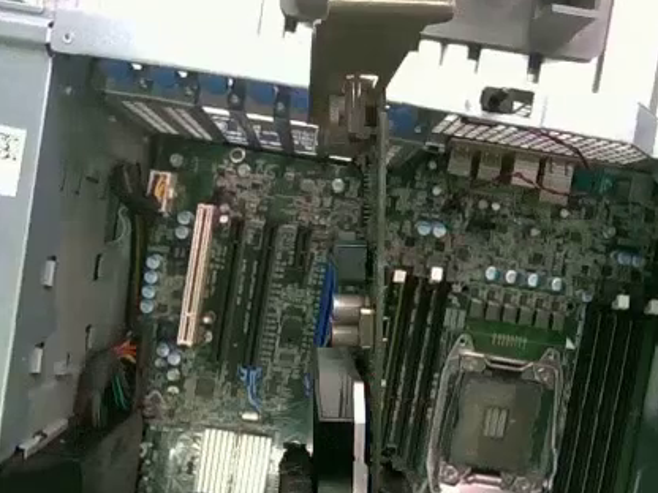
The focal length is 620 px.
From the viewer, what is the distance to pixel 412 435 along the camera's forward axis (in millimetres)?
384

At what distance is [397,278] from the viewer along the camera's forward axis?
38.4cm

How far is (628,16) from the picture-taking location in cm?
39.1

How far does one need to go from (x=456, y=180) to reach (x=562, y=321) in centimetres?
10.9

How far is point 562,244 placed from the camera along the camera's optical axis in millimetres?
388

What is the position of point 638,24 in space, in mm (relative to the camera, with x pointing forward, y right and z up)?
(391, 189, 136)

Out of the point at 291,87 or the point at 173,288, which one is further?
the point at 173,288

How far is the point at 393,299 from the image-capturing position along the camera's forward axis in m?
0.384

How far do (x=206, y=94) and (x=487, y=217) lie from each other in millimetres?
199

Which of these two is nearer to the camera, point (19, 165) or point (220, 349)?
point (19, 165)

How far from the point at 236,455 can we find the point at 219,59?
24.8 centimetres

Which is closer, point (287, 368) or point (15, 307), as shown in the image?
point (15, 307)

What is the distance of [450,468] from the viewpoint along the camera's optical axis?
1.265ft

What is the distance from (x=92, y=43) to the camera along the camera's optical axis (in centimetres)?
23.4

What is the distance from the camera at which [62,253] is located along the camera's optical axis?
0.895ft

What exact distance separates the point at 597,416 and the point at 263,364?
0.694 feet

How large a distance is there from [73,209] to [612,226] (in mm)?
310

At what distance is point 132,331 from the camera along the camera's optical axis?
376mm

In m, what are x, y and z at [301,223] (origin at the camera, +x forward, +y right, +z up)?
(0.385, -0.017, 0.014)

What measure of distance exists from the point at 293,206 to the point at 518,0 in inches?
6.60

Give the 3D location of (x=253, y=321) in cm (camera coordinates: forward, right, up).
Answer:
(38.4, -4.7, -4.7)
